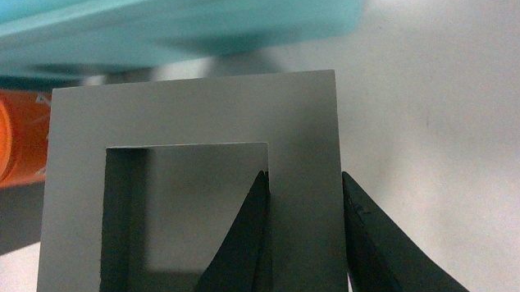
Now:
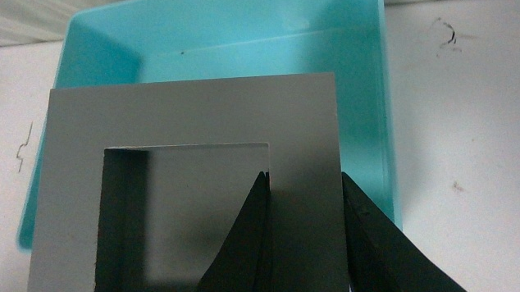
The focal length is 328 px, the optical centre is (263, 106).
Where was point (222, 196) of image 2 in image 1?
moved
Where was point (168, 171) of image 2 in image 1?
moved
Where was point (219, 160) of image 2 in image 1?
moved
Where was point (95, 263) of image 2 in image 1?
on the gripper
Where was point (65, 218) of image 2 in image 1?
moved
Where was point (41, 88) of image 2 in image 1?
out of view
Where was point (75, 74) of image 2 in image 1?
out of view
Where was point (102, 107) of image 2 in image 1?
moved
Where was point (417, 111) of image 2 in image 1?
out of view
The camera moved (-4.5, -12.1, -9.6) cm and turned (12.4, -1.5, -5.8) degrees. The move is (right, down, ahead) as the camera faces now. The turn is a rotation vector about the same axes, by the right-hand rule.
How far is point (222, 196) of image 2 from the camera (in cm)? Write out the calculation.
Match in image 1: it moved, so can't triangulate
Estimated depth ≈ 10.3 cm
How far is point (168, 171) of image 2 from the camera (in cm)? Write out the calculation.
Match in image 1: it moved, so can't triangulate
Estimated depth ≈ 10.6 cm
